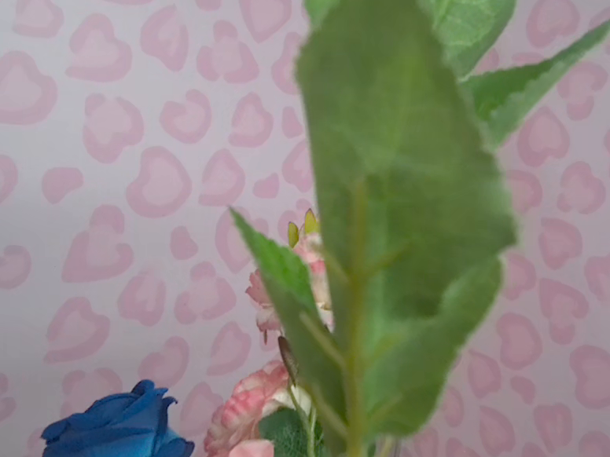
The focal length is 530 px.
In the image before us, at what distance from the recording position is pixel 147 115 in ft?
1.889

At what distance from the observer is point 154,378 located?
0.626m

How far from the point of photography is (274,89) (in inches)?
26.07

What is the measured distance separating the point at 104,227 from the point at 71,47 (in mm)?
169

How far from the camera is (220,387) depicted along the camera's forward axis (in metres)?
0.680

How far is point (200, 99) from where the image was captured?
60.8cm

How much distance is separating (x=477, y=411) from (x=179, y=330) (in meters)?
0.441

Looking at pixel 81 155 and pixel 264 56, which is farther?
pixel 264 56

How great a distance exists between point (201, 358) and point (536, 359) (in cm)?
43.7

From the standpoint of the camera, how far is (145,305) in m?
0.605

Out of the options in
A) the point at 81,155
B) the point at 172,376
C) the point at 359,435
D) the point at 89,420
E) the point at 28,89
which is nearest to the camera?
the point at 359,435

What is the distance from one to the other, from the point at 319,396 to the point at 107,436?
188 mm

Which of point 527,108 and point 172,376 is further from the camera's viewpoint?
point 172,376

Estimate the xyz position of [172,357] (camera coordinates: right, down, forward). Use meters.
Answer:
(-0.149, 0.138, 0.636)

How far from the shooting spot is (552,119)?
67.6 cm

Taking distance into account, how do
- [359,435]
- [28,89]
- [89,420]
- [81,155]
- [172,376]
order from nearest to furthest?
[359,435] < [89,420] < [28,89] < [81,155] < [172,376]

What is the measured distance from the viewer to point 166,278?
61.6 cm

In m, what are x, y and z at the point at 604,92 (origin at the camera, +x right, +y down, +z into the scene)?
(0.379, -0.161, 0.624)

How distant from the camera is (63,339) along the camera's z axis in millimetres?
561

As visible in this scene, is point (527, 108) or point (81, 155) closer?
point (527, 108)

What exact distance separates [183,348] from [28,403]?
0.520ft

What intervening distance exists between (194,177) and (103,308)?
0.529ft

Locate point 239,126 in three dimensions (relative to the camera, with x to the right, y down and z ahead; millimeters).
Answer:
(-76, -116, 641)
